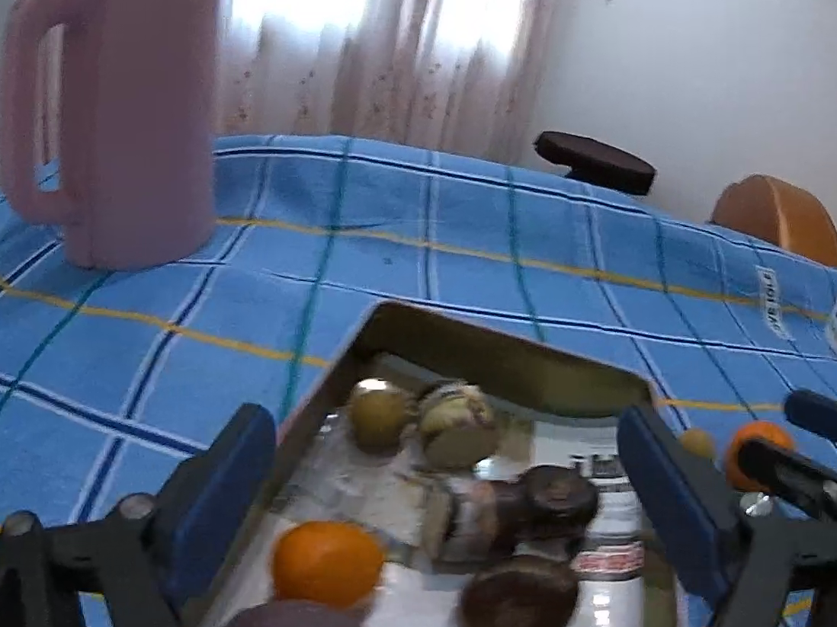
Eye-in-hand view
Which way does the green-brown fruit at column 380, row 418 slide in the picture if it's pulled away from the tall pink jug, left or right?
Right
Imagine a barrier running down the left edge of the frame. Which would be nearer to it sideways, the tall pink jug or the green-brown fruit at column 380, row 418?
The tall pink jug
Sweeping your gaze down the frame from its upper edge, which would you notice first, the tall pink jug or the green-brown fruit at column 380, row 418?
The tall pink jug
